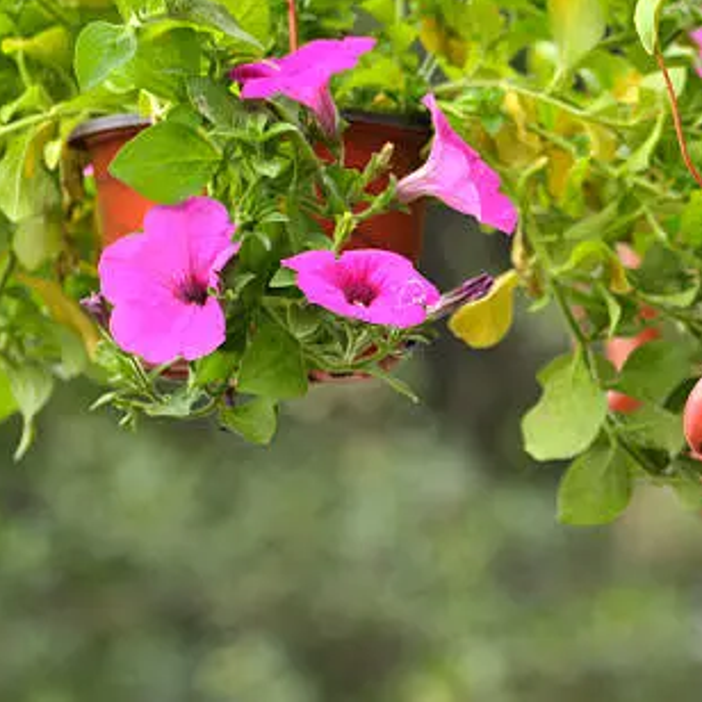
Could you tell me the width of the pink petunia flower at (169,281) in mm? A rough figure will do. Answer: roughly 65 millimeters
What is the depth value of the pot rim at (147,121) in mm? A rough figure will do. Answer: roughly 1164 millimeters
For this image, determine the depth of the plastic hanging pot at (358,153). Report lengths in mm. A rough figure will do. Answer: roughly 1183 millimeters
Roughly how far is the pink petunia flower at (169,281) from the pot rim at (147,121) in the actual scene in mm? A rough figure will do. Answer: roughly 83 millimeters
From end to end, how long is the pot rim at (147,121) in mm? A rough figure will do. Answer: roughly 149 millimeters
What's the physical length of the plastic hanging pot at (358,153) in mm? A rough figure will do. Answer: roughly 133 millimeters
